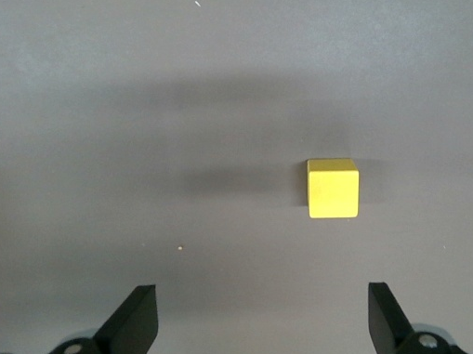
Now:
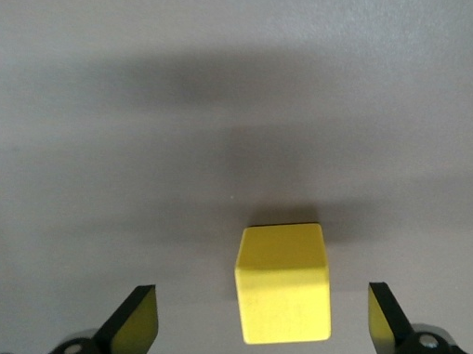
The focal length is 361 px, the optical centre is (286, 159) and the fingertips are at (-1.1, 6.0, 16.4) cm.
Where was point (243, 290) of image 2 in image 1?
[311, 180]
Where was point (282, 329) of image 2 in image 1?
[331, 208]
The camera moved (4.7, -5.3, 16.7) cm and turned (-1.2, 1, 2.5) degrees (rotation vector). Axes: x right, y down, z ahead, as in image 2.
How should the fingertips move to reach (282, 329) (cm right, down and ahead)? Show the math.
Match in image 1: (331, 208)
Lens distortion: small
Corrected for the turn = (331, 208) rotated by (1.2, -1, -2.5) degrees = (326, 198)
Disparity in y = 198 − 329 = -131 px
Pixels from centre = 198 − 159 = 39 px
Depth = (focal length × move down − pixels from centre × move ahead) / disparity = (361 × (-5.3) − 39 × 16.7) / (-131) = (-1913.3 − 651.3) / (-131) = -2564.6 / (-131) = 19.6 cm
Right of the camera = (x − centre x) × depth / focal length = (282 − 286) × 19.6 / 361 = -0.2 cm
Down from the camera = (y − centre y) × depth / focal length = (329 − 159) × 19.6 / 361 = 9.2 cm
From the fingertips = (right, down, depth) − fingertips = (-0.2, 9.2, 19.6) − (-1.1, 6.0, 16.4) = (0.9, 3.2, 3.2) cm
If I closed now, would that point be between the fingertips? no
